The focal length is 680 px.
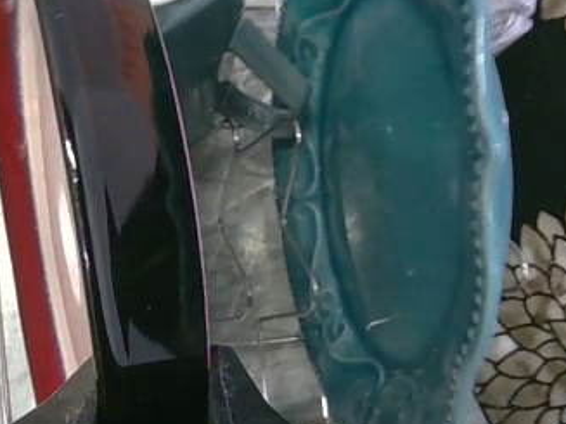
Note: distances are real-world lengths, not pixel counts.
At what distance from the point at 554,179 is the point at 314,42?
0.12 m

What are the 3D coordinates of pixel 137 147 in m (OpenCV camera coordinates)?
(-0.025, -0.011, 0.118)

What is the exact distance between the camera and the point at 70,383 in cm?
11.2

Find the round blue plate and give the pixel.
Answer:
[402, 196]

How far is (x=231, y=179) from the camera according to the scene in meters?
0.37

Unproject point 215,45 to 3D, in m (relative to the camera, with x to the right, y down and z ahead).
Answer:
(-0.025, -0.061, 0.255)

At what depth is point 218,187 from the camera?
36.4 cm

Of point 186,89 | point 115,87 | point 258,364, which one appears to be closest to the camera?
point 115,87

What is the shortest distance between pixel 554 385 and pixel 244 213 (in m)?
0.17

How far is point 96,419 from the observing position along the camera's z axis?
0.336 feet

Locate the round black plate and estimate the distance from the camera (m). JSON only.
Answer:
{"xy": [123, 196], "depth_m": 0.112}

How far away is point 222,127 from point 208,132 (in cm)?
1.2

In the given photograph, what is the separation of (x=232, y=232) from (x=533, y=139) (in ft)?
0.49

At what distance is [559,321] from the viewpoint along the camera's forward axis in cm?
31.2

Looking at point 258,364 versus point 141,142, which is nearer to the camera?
point 141,142

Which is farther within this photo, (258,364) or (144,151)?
(258,364)

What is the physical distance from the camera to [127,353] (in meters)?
0.11

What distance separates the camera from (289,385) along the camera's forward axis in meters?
0.35

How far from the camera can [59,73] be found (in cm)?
10.4
